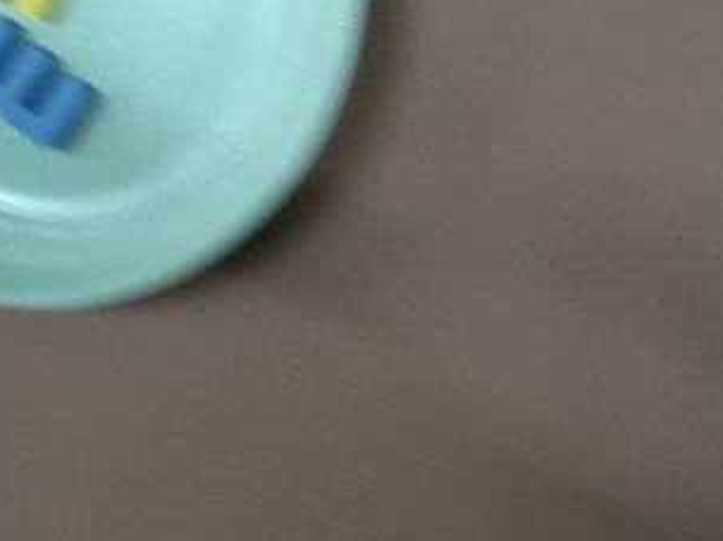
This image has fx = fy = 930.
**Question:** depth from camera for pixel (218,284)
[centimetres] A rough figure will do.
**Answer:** 30

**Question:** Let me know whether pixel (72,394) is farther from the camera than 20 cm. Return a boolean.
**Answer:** true

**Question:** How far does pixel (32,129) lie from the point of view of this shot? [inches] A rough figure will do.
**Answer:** 11

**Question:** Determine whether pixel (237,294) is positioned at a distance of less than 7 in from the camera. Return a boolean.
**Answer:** false

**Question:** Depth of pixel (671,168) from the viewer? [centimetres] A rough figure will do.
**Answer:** 27

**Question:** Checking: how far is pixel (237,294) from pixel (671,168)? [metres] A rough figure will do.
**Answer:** 0.14

